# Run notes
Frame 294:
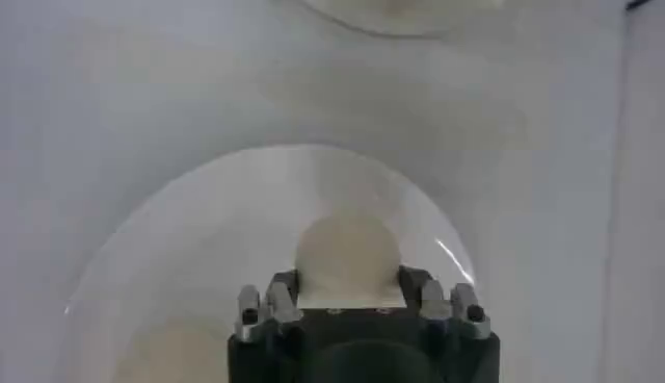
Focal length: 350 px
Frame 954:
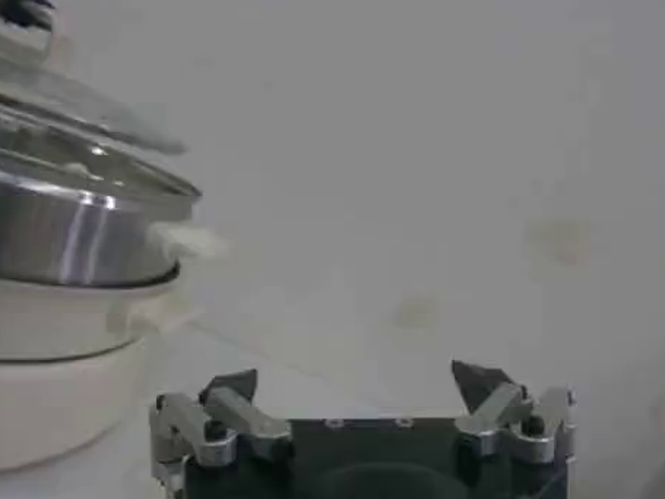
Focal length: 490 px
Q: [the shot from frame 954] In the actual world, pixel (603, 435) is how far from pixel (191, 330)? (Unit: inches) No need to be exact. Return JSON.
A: {"value_in": 24}
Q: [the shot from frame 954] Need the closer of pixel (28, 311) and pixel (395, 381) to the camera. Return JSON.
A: {"value": "pixel (28, 311)"}
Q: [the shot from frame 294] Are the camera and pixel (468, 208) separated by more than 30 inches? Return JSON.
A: {"value": false}
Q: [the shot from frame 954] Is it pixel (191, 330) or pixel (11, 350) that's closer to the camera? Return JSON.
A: {"value": "pixel (11, 350)"}
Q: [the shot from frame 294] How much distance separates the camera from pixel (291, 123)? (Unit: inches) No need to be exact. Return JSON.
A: {"value_in": 11}
